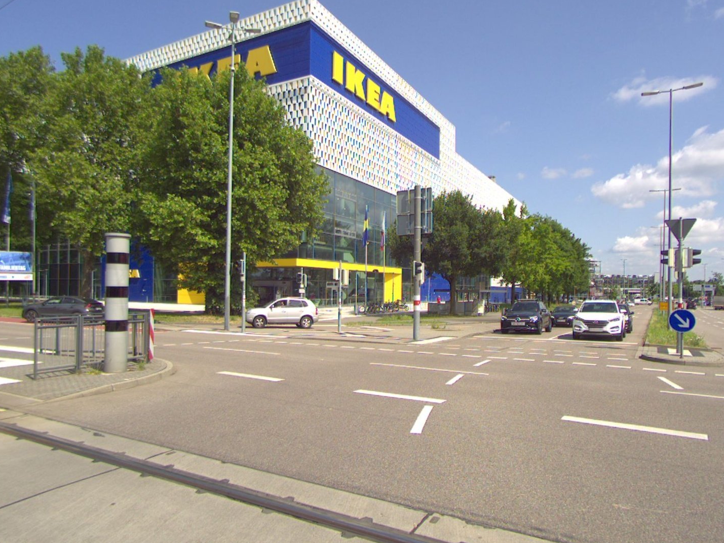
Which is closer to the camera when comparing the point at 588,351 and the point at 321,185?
the point at 588,351

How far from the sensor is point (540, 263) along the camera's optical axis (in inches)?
2621

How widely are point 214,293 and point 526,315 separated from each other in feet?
64.9

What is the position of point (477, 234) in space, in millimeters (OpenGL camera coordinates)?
(9547, 2977, -42131)

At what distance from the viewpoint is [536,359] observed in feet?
40.9

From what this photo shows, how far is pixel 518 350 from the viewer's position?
14.4 meters

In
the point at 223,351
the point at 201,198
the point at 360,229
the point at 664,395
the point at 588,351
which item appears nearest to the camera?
the point at 664,395

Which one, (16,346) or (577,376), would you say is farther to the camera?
(16,346)

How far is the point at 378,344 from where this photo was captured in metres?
15.9

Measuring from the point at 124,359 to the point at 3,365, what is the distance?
6.80 ft

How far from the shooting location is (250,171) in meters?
31.8

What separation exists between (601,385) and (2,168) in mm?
49324

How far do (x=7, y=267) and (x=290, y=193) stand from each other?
22.8 m

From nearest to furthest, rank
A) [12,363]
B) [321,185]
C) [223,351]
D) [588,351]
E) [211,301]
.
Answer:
[12,363], [223,351], [588,351], [211,301], [321,185]

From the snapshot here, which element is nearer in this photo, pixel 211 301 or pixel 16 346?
pixel 16 346

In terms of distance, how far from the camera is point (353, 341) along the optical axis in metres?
16.5

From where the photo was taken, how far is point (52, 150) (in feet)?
110

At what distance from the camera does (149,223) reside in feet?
106

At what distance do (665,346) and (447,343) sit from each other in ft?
22.8

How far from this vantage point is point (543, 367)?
1086cm

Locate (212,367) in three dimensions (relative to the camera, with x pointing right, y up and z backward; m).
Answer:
(-3.02, -1.85, -9.86)

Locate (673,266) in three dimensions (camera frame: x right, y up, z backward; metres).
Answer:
(9.81, 0.14, -16.24)

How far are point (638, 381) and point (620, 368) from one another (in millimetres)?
1894
